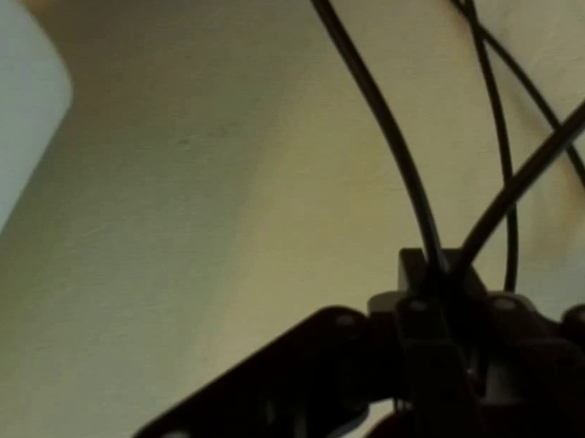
The surface at (291, 263) sits 283 mm from the camera.
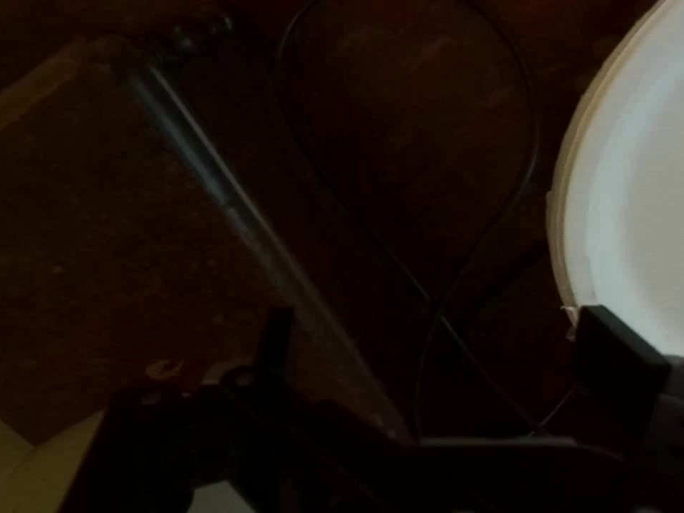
The raised dresser box at (60, 271) sits 251 mm from the camera.
